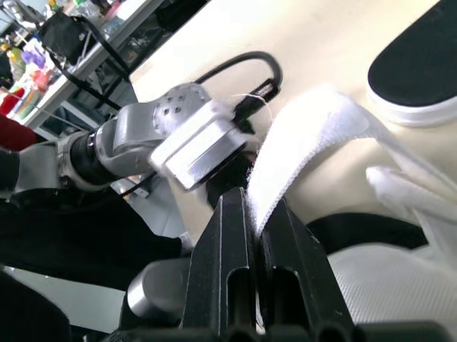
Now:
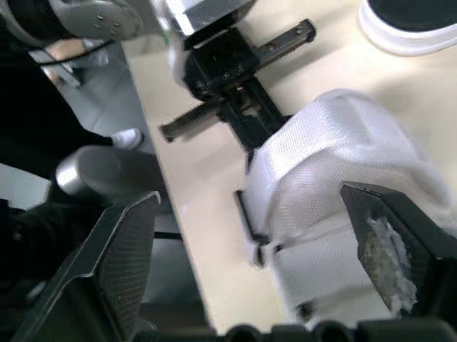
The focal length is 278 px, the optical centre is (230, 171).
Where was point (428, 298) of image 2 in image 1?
on the gripper
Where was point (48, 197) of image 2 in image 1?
[121, 321]
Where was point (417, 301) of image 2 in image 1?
on the gripper
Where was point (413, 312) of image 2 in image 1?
on the gripper
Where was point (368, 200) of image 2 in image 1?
on the gripper
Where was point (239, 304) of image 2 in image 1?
out of view
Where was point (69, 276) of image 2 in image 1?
on the gripper
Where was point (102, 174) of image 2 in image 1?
[166, 290]
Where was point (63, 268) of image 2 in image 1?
on the gripper
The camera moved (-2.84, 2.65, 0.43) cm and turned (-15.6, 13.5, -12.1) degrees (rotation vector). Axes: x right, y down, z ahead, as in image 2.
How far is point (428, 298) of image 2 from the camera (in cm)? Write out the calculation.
Match in image 1: it moves with the camera, so can't triangulate
Estimated depth ≈ 6.3 cm
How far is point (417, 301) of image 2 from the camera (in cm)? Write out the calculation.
Match in image 1: it moves with the camera, so can't triangulate
Estimated depth ≈ 6.5 cm
